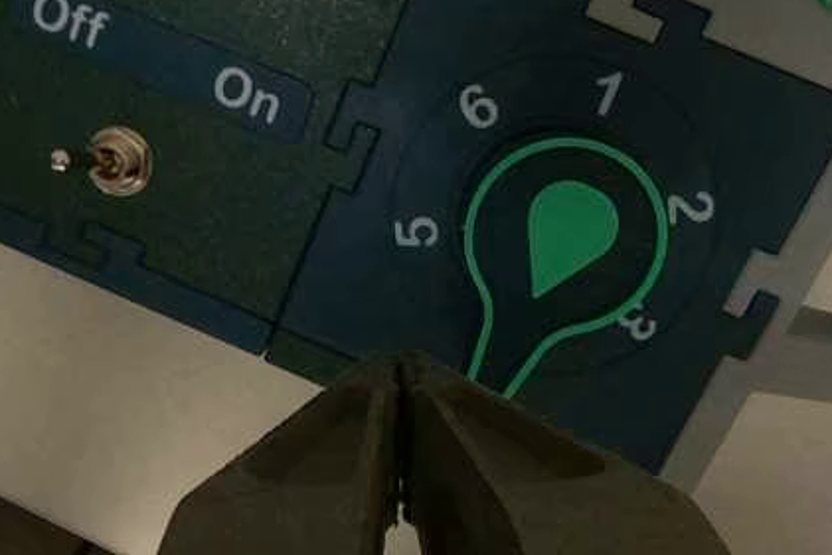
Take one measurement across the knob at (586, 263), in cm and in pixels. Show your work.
Actual size ≈ 4.0 cm
Opposite edges: (468, 269), (664, 260)
Size in the image = √((664 - 468)² + (269 - 260)²) = 196 px
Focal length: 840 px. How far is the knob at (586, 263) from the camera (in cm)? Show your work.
Depth = focal length · actual size / size in the image = 840 · 4.0 / 196 = 17.1 cm
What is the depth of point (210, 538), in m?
0.08
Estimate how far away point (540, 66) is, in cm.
18.9
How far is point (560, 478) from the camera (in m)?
0.09
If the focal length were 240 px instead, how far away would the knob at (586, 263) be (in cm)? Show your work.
Depth = focal length · actual size / size in the image = 240 · 4.0 / 196 = 4.9 cm
